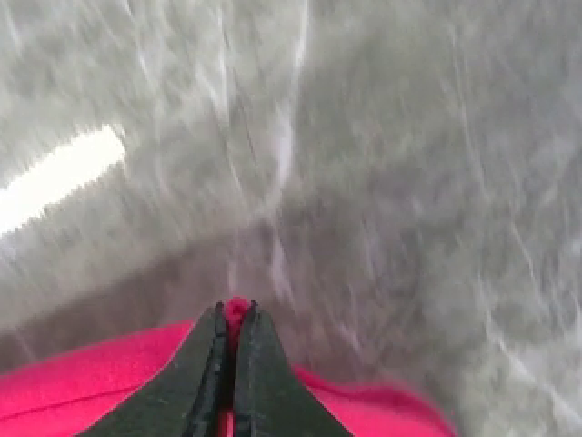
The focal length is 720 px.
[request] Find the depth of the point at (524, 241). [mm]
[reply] Approximately 235mm
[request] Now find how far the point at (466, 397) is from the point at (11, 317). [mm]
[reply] Approximately 162mm
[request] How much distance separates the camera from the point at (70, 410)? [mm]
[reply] Approximately 224mm
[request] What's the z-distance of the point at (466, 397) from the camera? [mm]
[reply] Approximately 247mm
